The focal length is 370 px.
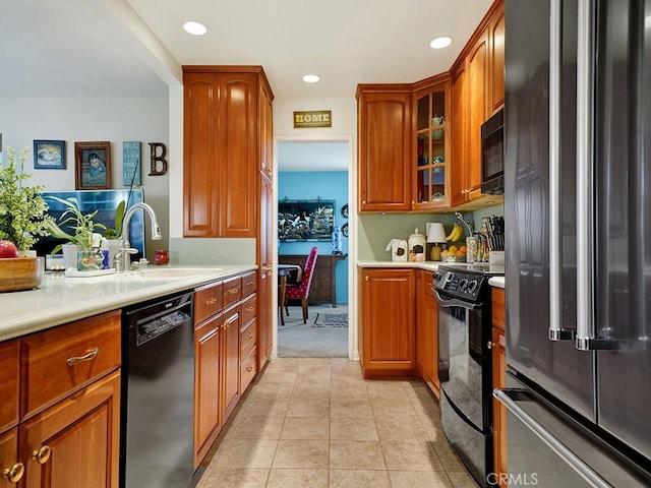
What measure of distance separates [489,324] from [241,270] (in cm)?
151

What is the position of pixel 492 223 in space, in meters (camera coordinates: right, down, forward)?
(1.15, -0.14, 2.53)

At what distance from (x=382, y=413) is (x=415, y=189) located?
72.7 inches

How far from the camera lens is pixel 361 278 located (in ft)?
10.2

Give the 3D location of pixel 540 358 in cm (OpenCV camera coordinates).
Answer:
(51, 27, 87)

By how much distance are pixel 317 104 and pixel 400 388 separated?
8.74 feet

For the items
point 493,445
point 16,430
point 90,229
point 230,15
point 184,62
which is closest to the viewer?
point 16,430

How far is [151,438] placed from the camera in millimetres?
1186

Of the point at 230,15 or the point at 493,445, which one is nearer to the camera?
the point at 493,445

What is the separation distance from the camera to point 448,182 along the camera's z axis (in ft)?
9.84

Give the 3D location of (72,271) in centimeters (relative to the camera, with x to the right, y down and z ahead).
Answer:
(-118, 13, 172)

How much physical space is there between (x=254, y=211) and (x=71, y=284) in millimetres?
1665

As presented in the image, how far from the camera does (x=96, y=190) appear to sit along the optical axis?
324cm

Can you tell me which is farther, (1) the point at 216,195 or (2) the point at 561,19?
(1) the point at 216,195

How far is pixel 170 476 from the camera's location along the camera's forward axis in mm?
1319

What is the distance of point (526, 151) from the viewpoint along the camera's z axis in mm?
919

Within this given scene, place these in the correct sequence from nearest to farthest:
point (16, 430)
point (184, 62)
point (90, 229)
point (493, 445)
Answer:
point (16, 430) < point (493, 445) < point (90, 229) < point (184, 62)

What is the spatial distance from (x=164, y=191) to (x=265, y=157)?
965 millimetres

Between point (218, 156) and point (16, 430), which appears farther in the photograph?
point (218, 156)

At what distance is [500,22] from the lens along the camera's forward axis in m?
2.07

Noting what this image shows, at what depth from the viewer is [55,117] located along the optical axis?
3322 millimetres

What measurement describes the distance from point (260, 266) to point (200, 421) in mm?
1536

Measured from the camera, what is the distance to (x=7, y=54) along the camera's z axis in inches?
105
